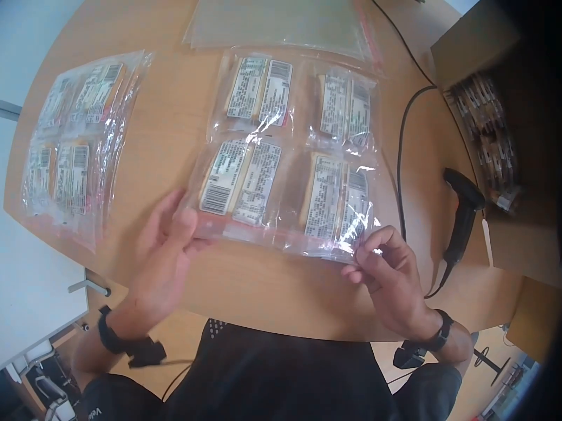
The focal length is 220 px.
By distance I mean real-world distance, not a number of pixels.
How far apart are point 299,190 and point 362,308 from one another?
0.711ft

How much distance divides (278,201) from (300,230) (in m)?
0.042

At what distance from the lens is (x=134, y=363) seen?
19.0 centimetres

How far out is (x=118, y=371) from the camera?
179 millimetres

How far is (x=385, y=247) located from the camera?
24.9 cm

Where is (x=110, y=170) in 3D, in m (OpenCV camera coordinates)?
(-0.248, -0.063, 0.243)

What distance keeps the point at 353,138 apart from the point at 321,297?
23.1cm

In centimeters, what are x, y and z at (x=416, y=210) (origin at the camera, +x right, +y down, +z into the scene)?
(22.0, -0.2, 29.7)

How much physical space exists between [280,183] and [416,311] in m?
0.232

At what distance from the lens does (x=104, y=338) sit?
169mm

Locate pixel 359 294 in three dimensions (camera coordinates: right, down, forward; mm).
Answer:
(130, 131, 309)

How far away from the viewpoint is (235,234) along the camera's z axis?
233 mm

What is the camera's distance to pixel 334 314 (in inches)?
11.75

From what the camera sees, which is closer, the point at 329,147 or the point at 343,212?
the point at 343,212

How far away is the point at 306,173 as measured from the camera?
0.881ft

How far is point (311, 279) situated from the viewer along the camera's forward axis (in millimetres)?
295

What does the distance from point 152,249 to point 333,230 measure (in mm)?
208

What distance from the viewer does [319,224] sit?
0.809ft

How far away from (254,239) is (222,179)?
0.079 metres
